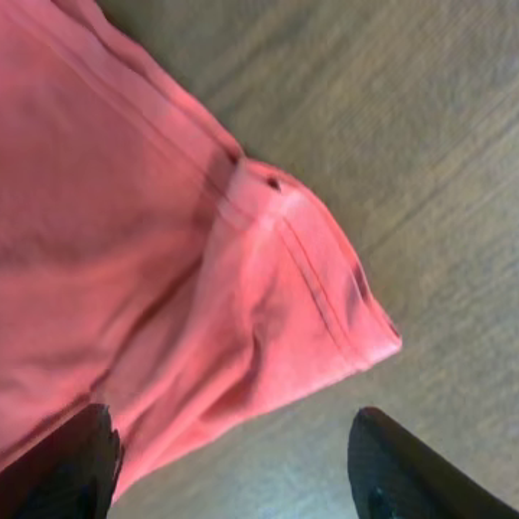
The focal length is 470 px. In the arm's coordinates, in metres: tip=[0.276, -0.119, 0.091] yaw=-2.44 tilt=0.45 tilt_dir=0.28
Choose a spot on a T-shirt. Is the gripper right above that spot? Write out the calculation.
T-shirt: pixel (48, 257)
Going straight down, the gripper lands at: (336, 289)
Offset right in the picture: about -0.150 m
Offset up in the picture: about -0.003 m
Picture right, in the arm's axes = (cos(yaw), sin(yaw)) = (cos(-2.44), sin(-2.44)) = (-0.764, -0.645)
Picture up, in the arm's axes = (-sin(yaw), cos(yaw)) = (0.645, -0.764)
Move = offset right * picture right + offset up * picture up = -0.150 * (-0.764, -0.645) + (-0.003) * (0.645, -0.764) = (0.113, 0.099) m
Target = tip + move = (0.276, -0.119) + (0.113, 0.099) = (0.389, -0.020) m
Length of the move = sqrt(0.113^2 + 0.099^2) = 0.150 m
Lined up (within 0.02 m)? 0.150 >= 0.02, so no
